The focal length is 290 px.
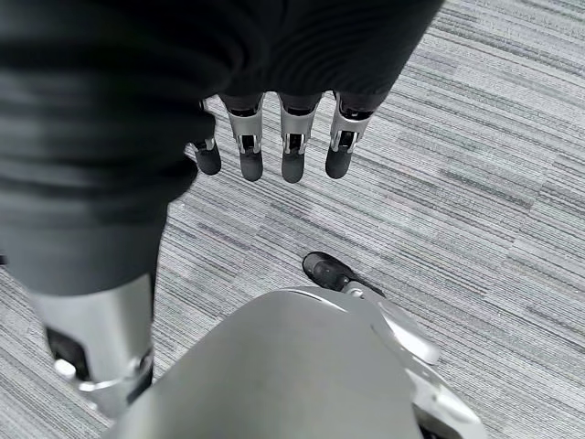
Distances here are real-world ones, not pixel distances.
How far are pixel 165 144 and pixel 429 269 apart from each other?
0.604 metres

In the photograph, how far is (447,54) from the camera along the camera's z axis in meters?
0.560

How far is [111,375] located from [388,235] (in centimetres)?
57.2

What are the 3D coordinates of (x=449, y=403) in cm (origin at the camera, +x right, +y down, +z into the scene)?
(10.1, 10.0, 17.0)

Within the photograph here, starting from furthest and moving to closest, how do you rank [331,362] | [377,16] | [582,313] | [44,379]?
[44,379]
[582,313]
[331,362]
[377,16]

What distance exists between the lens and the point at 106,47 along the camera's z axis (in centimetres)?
4.1

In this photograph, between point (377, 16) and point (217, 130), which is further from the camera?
point (217, 130)

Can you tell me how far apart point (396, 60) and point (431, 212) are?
541 mm

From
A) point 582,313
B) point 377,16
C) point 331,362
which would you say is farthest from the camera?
point 582,313

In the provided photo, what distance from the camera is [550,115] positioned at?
525 millimetres

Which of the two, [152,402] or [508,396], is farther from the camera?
[508,396]

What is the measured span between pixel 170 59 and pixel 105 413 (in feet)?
0.288

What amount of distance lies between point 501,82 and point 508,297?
1.321 ft

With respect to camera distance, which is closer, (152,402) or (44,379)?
(152,402)

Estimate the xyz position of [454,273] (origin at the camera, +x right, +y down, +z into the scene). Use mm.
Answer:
(338, 75, 554)

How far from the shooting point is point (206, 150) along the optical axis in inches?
6.25

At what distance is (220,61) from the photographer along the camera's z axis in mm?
60

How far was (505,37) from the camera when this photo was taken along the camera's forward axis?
0.540m

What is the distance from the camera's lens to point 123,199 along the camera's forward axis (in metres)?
0.051

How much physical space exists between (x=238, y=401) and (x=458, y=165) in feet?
2.013

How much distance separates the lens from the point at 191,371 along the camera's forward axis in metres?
0.101

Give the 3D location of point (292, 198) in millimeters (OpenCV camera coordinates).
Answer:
(32, -77, 615)

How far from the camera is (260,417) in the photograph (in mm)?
89
